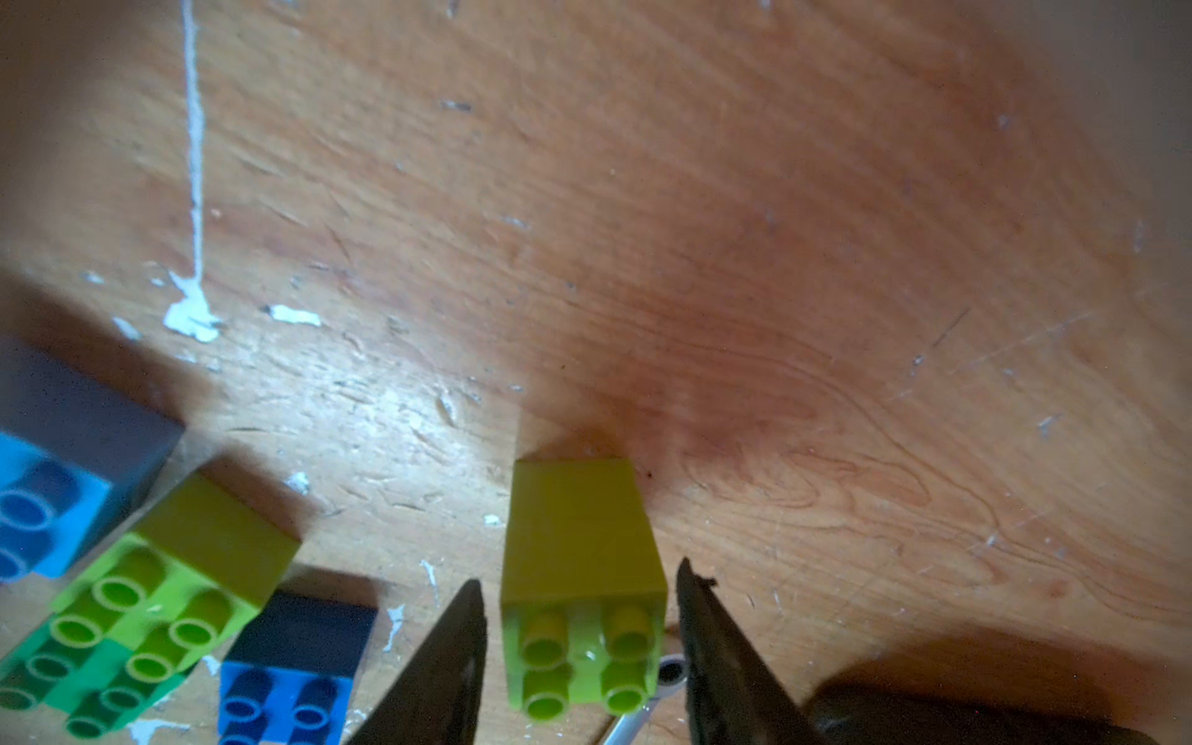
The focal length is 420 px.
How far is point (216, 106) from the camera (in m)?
0.076
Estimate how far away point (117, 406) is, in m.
0.092
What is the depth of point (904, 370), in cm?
10.9
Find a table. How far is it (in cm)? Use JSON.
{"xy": [839, 258], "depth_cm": 9.6}
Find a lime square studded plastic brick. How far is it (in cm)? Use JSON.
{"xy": [584, 567], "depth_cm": 8.4}
